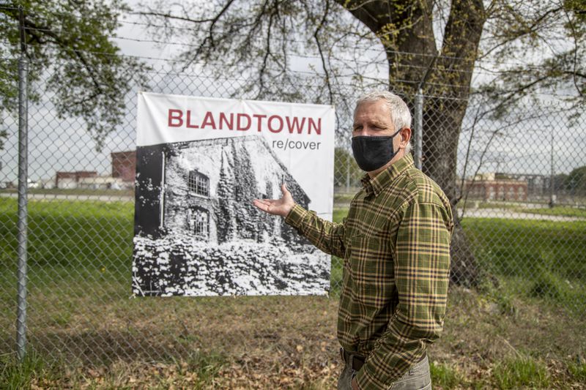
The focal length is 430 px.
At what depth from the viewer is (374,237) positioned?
180 cm

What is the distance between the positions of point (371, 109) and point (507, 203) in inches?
142

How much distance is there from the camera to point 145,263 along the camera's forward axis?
3.56 meters

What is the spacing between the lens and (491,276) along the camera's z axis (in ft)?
20.9

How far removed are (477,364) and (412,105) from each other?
312 cm

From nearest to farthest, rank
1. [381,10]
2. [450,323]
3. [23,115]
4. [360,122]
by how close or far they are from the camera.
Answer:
[360,122] → [23,115] → [450,323] → [381,10]

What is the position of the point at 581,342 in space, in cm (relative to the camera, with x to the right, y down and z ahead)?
(294, 151, 441)

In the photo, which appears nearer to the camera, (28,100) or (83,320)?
(28,100)

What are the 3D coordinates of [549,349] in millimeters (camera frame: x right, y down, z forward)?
(2577, 1556, 4359)

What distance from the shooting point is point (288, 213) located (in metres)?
2.53

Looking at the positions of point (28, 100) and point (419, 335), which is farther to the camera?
point (28, 100)

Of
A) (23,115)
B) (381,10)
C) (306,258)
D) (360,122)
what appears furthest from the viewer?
(381,10)

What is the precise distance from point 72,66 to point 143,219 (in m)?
2.42

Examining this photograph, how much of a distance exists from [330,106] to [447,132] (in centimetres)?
243

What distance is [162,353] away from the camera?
429 centimetres

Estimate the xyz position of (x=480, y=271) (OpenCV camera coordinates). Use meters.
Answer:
(2.75, 1.12, 6.35)

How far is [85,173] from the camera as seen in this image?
3939 millimetres

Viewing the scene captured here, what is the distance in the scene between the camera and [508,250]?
9.31 metres

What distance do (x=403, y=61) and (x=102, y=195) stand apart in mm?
4410

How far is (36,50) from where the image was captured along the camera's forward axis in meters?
9.02

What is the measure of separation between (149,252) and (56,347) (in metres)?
1.34

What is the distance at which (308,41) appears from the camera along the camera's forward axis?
22.6 ft

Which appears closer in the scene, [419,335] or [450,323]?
[419,335]
